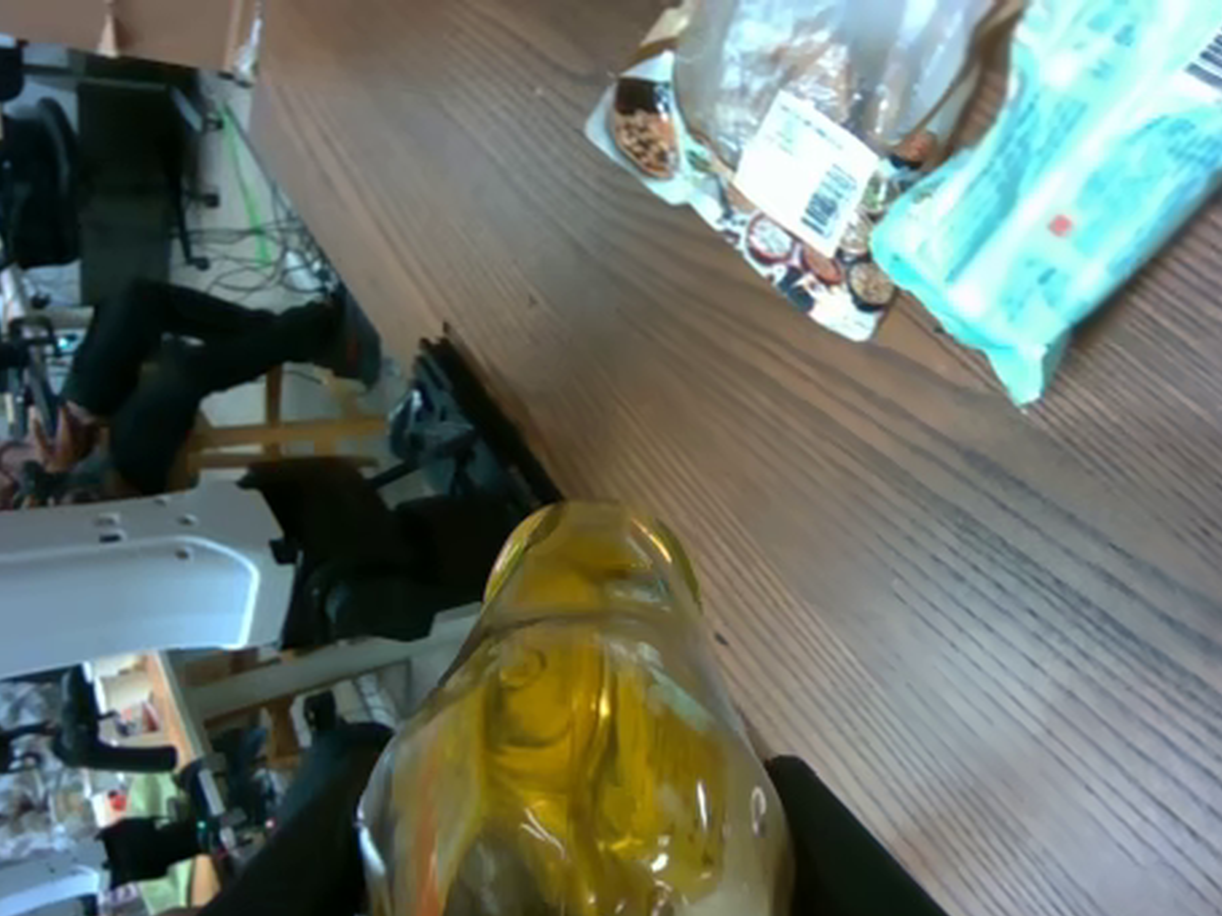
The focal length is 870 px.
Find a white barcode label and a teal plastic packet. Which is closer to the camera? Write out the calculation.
White barcode label: at (809, 165), depth ~ 30.9 cm
Teal plastic packet: at (1161, 84), depth ~ 22.4 cm
Comparison: 22.4 < 30.9
Closer to the camera: teal plastic packet
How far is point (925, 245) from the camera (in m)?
0.268
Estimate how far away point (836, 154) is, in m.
0.301
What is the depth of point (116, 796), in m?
1.280
